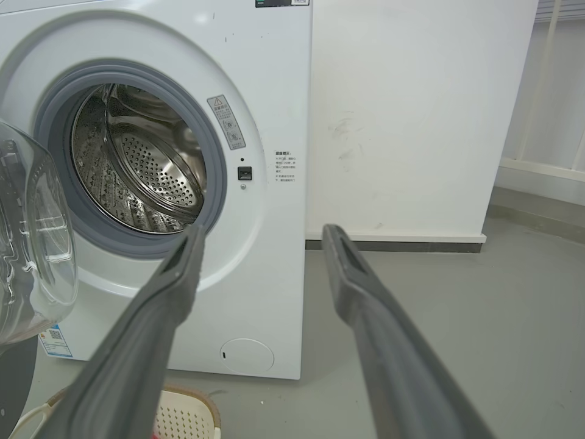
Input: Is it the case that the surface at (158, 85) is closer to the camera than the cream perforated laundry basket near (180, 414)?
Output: Yes.
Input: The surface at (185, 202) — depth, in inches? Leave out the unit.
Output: 35.4
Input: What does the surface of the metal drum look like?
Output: It is shiny metal dotted with many small holes.
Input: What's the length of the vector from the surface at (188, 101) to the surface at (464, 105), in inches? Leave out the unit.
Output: 35.5
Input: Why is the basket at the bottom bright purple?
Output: The basket isn't purple; it is cream or beige.
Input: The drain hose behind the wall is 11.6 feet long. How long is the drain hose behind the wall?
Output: 11.6 feet
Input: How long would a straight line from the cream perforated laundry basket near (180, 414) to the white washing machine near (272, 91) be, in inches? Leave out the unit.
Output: 21.7
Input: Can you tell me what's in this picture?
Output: A gripper's two fingers reach toward a white front-loading washing machine with its round door open, with a perforated basket on the grey floor below.
